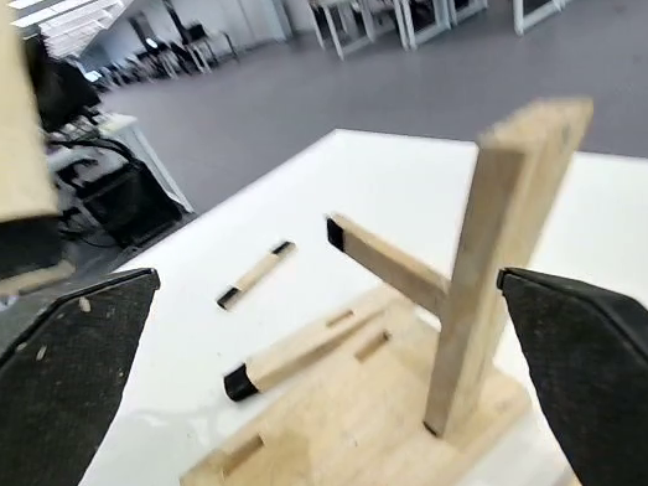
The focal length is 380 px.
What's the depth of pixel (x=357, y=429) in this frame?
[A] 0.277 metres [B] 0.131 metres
A
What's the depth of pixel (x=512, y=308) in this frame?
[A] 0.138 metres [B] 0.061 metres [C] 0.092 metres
C
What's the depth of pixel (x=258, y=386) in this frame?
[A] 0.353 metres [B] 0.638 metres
A
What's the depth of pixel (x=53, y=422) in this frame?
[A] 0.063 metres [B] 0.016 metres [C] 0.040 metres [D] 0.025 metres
A
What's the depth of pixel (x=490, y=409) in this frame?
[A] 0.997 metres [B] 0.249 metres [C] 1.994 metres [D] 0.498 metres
B
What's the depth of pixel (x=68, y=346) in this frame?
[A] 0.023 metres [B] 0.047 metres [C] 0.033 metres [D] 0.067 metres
D
